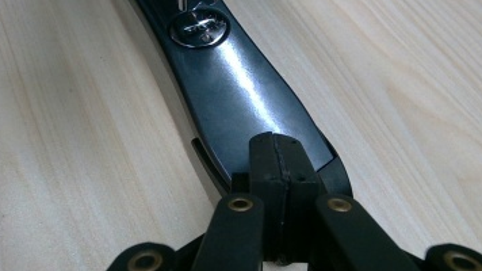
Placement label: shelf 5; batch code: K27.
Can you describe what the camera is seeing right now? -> A dark, glossy object with a rounded end and a shiny oval badge lies on a pale surface with a wood-grain pattern. The black jaws of a gripper come in from the bottom of the view, over the near end of the object.
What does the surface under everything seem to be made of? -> It looks like light wood or a wood-effect laminate.
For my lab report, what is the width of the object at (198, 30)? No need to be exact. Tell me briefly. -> About 28 mm, judging by the image.
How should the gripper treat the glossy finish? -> Grip gently to avoid scratches.
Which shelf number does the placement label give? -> The placement label gives shelf 5.
